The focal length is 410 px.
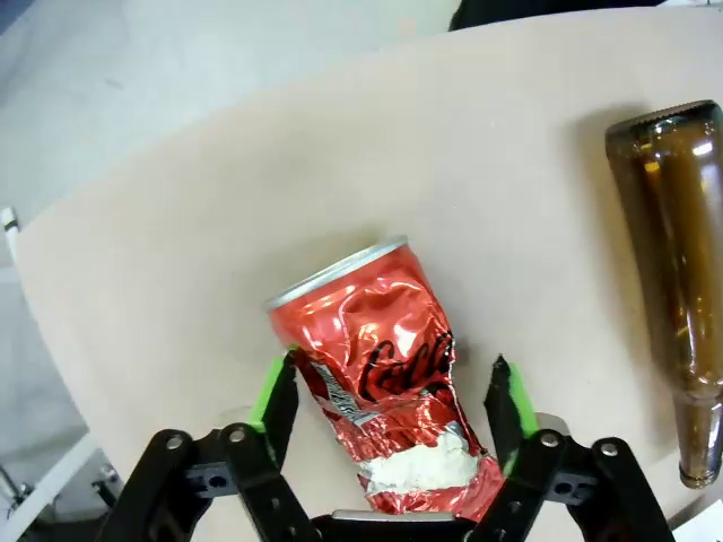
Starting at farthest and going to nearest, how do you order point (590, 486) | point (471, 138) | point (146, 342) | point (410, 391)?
point (146, 342) → point (471, 138) → point (410, 391) → point (590, 486)

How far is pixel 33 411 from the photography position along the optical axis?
1.204 meters

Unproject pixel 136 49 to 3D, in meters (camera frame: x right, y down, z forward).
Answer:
(-0.673, -0.681, 0.958)

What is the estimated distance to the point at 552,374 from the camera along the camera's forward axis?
166mm

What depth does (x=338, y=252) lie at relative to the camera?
0.157 meters

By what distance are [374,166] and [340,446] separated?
0.122m

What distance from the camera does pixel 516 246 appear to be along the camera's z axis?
155 millimetres

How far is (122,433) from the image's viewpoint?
179mm

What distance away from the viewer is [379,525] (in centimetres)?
7.8

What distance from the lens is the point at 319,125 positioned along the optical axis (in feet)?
0.481

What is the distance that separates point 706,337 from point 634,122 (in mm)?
83

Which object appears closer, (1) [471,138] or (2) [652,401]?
(1) [471,138]

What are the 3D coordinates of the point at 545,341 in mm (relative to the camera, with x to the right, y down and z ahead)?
(79, 28, 163)

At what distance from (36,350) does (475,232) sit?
1.606m

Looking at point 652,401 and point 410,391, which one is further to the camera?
point 652,401

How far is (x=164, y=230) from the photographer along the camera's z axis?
156mm

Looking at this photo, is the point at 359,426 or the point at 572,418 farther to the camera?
the point at 572,418

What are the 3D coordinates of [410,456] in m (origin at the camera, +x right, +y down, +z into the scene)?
(0.016, 0.059, 0.125)

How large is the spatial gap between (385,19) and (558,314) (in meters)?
1.046

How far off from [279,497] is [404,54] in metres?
0.150

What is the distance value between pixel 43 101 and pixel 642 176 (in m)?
1.554

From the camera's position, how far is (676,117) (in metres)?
0.100

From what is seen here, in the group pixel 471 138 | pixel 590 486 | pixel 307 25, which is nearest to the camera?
pixel 590 486
